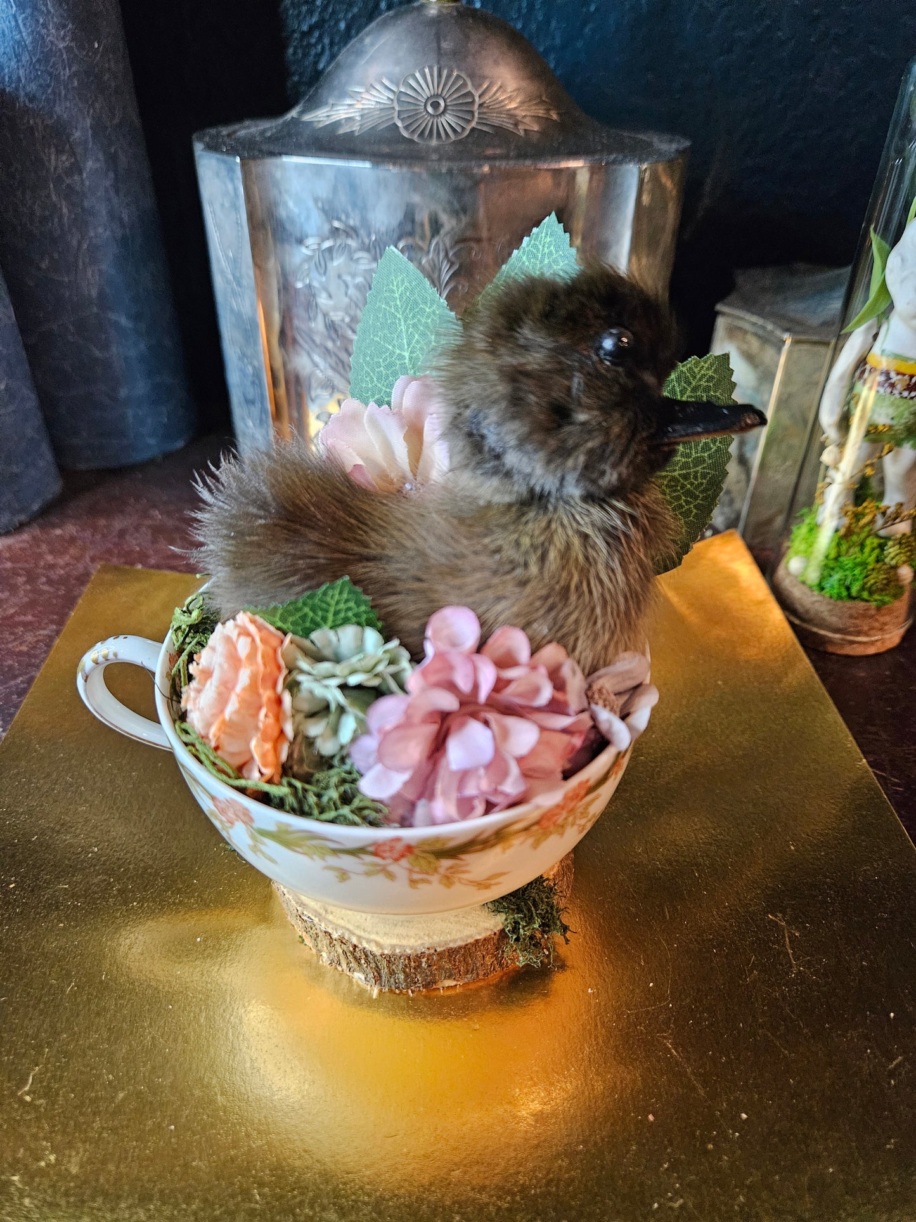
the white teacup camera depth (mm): 214
